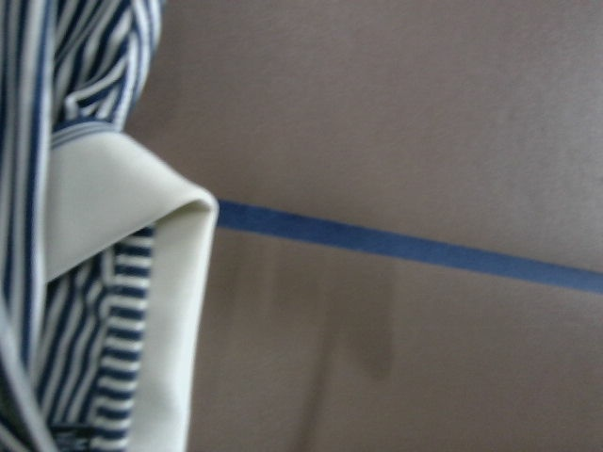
(1) how far between the point at (581,238) and the point at (530,254)
I need it in inches.
Solution: 1.3
(2) Find the depth of the point at (245,143). I need it in inches.
Solution: 6.3
(3) Let me know the depth of the point at (581,238). I need it in inches.
Solution: 8.4
(4) Please tell me whether the point at (136,159) or the point at (474,393) is farther from the camera.
Solution: point at (474,393)
(5) For this image, determine the depth of the point at (274,246). I need it in inches.
Solution: 6.5
(6) Checking: how far is the point at (588,358) from my camera right now in inches?
Solution: 8.6
